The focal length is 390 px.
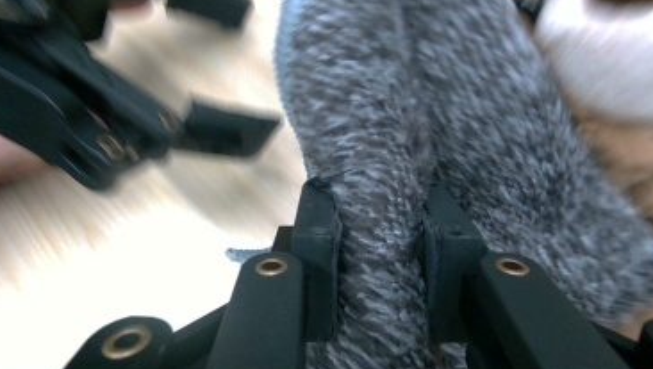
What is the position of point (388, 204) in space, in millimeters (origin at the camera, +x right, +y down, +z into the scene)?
(14, 4, 85)

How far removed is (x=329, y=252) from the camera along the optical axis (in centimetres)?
7.6

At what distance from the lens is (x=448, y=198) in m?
0.092

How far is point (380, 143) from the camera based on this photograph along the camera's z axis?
3.45 inches

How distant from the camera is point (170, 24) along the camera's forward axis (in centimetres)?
22.6

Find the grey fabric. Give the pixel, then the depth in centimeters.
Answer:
(379, 81), 8.8 centimeters

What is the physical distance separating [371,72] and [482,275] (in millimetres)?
49

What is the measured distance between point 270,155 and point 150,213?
6.3cm

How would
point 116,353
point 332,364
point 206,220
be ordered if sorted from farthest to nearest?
point 206,220 → point 332,364 → point 116,353

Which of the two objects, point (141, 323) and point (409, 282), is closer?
point (141, 323)

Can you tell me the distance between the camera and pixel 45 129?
0.124 meters

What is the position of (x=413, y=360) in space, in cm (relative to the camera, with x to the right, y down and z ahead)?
(1.8, 3.7, 8.1)

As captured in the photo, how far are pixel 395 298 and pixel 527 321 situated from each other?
2.9cm

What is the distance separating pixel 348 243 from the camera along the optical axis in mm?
84

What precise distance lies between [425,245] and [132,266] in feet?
0.481

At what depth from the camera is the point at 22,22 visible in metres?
0.122

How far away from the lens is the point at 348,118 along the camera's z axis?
0.088 metres

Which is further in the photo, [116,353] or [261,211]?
[261,211]
